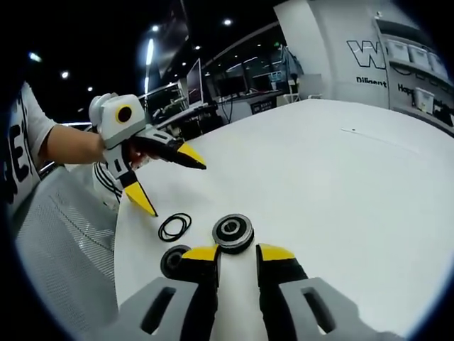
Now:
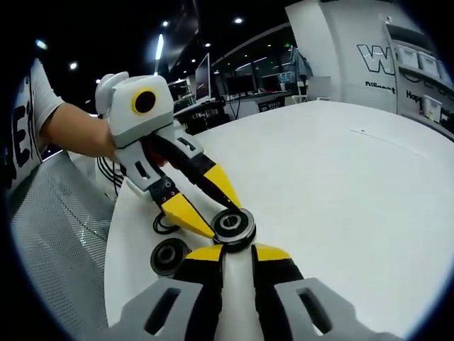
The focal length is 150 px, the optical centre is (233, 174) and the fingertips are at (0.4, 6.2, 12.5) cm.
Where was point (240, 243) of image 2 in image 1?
[240, 246]
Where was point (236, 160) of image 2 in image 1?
[231, 165]
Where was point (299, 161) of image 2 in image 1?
[292, 165]
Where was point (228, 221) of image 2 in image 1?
[228, 226]
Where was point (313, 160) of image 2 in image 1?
[305, 162]
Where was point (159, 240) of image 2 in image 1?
[167, 247]
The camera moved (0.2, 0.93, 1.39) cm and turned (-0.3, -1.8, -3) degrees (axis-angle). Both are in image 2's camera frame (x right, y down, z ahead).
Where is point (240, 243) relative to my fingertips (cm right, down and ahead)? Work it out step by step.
In image 1: (240, 246)
Lens distortion: small
Corrected for the turn = (240, 246) rotated by (0.3, 1.8, 3) degrees = (241, 246)
Shift in y = 246 - 243 = 3 px, too small to triangulate
Depth by eye ≈ 11.6 cm
Right of the camera ≈ 0.6 cm
Down from the camera ≈ 5.7 cm
Offset = (right, down, depth) - fingertips = (0.6, 5.7, 11.6) - (0.4, 6.2, 12.5) = (0.2, -0.5, -0.9) cm
If I closed now, would that point be between the fingertips? yes
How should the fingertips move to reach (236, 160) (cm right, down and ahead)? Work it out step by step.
In image 1: (231, 165)
Lens distortion: small
Corrected for the turn = (231, 165) rotated by (0.3, 1.8, 3) degrees = (236, 164)
Shift in y = 164 - 160 = 4 px, too small to triangulate
Depth by eye ≈ 28.0 cm
Right of the camera ≈ 0.7 cm
Down from the camera ≈ -2.7 cm
Offset = (right, down, depth) - fingertips = (0.7, -2.7, 28.0) - (0.4, 6.2, 12.5) = (0.3, -8.9, 15.5) cm
If I closed now, would that point be between the fingertips? no
